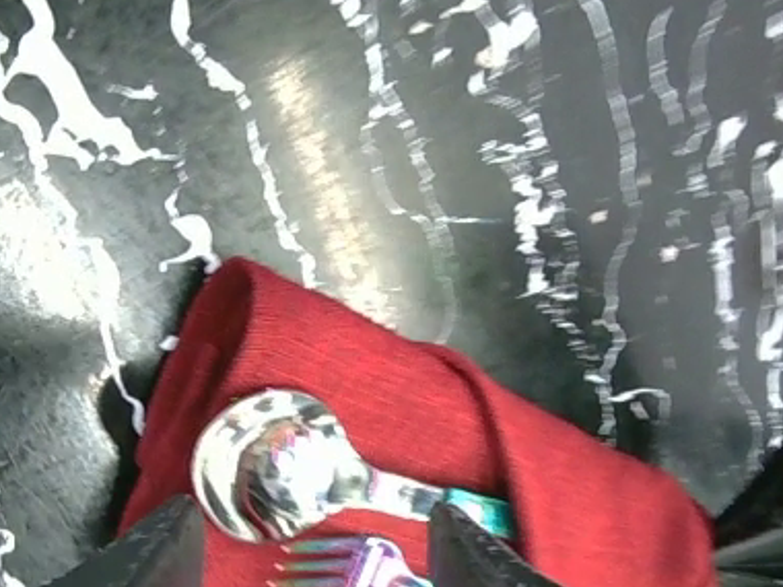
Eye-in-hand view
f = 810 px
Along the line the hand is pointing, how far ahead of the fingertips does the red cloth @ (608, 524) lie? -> 82 mm
